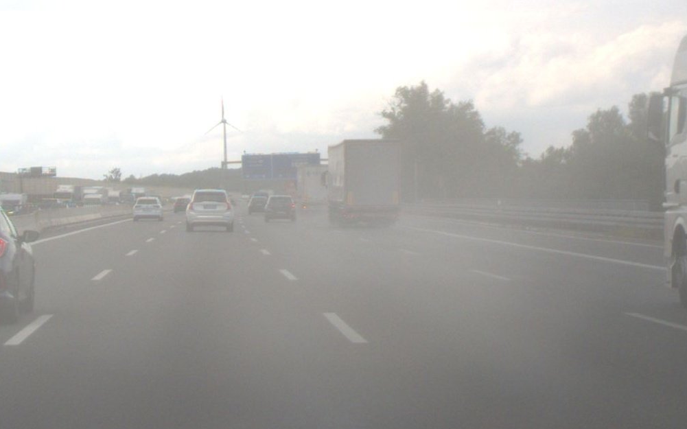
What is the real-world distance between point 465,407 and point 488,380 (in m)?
2.52

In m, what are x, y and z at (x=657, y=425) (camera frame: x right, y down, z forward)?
(2.03, 1.36, 15.37)

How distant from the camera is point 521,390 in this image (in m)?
18.2

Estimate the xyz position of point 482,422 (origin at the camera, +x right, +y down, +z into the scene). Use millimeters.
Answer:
(923, 1372, 15659)

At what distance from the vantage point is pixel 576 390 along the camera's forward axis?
18.0 m

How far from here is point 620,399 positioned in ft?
56.9

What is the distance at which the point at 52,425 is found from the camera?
1511cm

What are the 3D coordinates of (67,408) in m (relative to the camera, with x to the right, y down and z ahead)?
(-1.92, 1.34, 16.33)

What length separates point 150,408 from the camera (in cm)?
1640

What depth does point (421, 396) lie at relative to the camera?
17.4 meters

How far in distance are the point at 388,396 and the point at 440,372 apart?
214 cm

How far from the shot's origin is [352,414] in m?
16.0

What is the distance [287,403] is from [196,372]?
2854mm

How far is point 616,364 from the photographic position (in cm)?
2045

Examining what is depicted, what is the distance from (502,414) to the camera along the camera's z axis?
16.0 m
